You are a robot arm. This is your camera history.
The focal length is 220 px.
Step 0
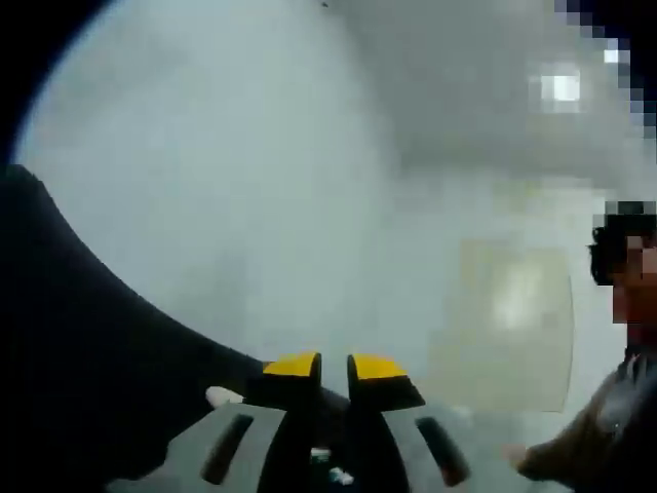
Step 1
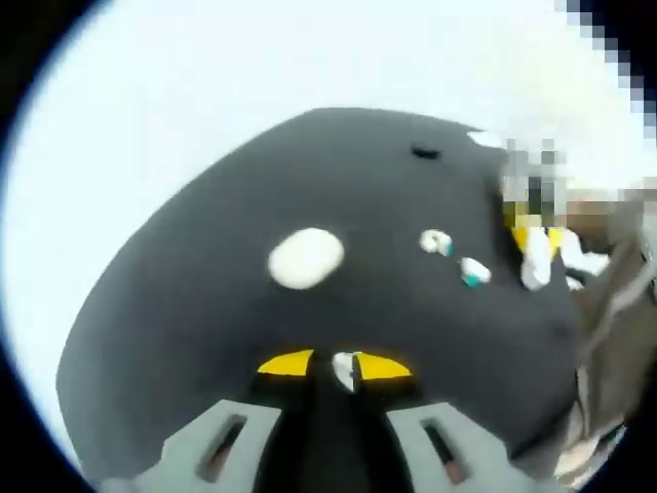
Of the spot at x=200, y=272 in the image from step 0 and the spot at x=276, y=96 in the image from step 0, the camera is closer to the spot at x=200, y=272 in the image from step 0.
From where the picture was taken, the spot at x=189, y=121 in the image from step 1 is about 32.6 cm away.
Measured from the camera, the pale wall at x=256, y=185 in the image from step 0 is 62.5 cm away.
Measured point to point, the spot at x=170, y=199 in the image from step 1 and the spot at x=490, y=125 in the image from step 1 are 91.3 cm apart.
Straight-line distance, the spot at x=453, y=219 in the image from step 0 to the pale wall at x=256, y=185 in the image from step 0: 95.8 cm.
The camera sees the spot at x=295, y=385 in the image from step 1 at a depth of 7.2 cm.
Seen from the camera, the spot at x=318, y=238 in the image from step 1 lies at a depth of 18.7 cm.
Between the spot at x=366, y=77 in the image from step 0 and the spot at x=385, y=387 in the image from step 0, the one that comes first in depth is the spot at x=385, y=387 in the image from step 0.
